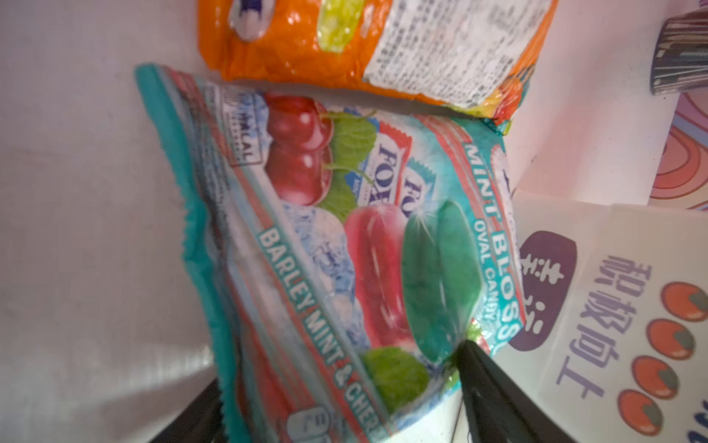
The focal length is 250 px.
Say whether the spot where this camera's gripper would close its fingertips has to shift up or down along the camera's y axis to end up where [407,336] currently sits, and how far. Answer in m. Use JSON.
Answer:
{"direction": "up", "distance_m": 0.019}

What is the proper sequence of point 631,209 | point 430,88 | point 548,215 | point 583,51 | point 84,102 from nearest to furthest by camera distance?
1. point 84,102
2. point 430,88
3. point 631,209
4. point 548,215
5. point 583,51

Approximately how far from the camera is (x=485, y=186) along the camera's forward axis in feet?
0.306

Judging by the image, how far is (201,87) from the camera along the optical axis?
6.4cm

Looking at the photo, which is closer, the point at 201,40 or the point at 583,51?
the point at 201,40

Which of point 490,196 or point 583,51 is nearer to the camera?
point 490,196

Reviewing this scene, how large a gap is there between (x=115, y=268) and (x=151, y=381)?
0.124ft

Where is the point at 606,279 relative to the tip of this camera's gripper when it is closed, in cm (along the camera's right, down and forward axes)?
(13.4, -2.0, 3.7)

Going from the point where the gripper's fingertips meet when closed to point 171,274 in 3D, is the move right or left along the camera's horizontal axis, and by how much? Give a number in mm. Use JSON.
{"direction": "left", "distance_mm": 57}

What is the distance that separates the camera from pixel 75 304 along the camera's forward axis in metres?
0.067

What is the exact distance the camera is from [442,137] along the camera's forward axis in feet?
0.294

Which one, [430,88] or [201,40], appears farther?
[430,88]

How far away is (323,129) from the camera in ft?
0.232

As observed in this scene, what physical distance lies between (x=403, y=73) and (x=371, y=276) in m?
0.058

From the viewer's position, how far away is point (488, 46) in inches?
3.15

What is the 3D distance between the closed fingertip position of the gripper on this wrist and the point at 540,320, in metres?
0.126

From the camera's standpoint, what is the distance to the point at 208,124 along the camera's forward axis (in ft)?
0.199

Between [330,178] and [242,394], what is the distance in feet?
0.183

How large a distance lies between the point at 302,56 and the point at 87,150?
59 mm

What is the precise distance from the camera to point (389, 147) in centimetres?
7.8

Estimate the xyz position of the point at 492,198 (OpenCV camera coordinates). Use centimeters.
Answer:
(5.1, -0.7, 9.3)

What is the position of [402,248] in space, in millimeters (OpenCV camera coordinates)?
(14, 9, 75)

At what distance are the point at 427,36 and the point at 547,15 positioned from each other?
0.051 meters

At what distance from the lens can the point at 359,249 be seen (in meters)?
0.069

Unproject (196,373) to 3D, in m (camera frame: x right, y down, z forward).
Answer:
(-0.056, 0.051, 0.087)

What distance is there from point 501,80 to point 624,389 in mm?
144

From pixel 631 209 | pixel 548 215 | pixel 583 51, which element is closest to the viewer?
pixel 631 209
